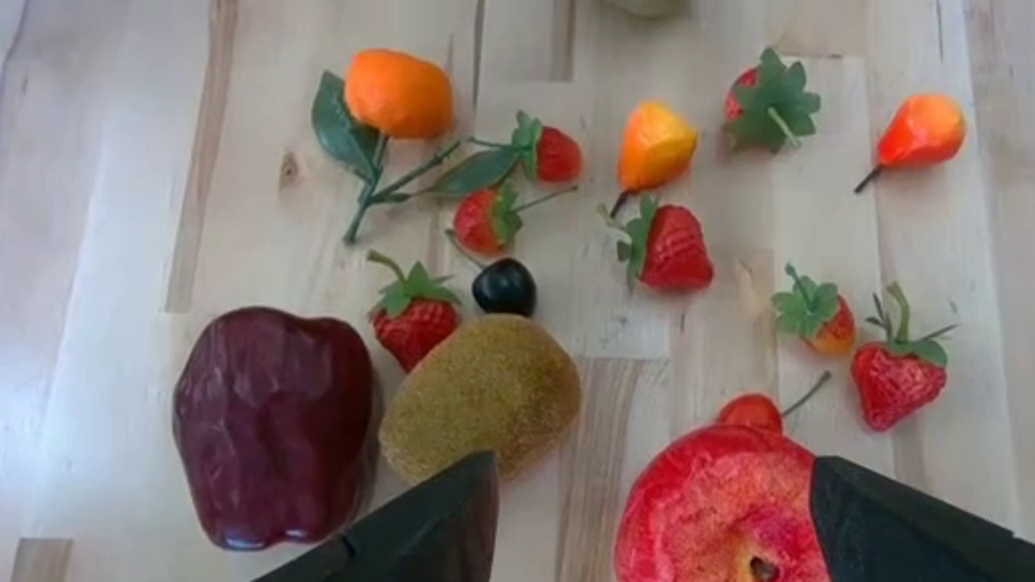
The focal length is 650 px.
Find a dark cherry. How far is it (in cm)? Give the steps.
Pixel: (506, 285)
Edge pixels: (472, 286), (534, 286)
Span in the image = 534 - 472 = 62 px
Actual span ≈ 2.4 cm
Depth = focal length × actual span / span in the image = 650 × 2.4 / 62 = 25.2 cm
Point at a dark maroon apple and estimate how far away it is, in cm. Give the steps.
Pixel: (273, 424)
Edge pixels: (273, 310), (273, 544)
Span in the image = 544 - 310 = 234 px
Actual span ≈ 7.8 cm
Depth = focal length × actual span / span in the image = 650 × 7.8 / 234 = 21.7 cm
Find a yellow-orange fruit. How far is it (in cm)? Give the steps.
Pixel: (656, 141)
Edge pixels: (621, 156), (688, 165)
Span in the image = √((688 - 621)² + (165 - 156)²) = 68 px
Actual span ≈ 2.8 cm
Depth = focal length × actual span / span in the image = 650 × 2.8 / 68 = 26.8 cm
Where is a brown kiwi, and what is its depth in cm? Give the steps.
Pixel: (482, 392)
Edge pixels: (409, 481), (552, 337)
Span in the image = √((552 - 409)² + (481 - 337)²) = 203 px
Actual span ≈ 6.8 cm
Depth = focal length × actual span / span in the image = 650 × 6.8 / 203 = 21.8 cm
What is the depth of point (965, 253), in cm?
26.7
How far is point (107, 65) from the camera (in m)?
0.307
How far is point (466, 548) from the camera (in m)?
0.088
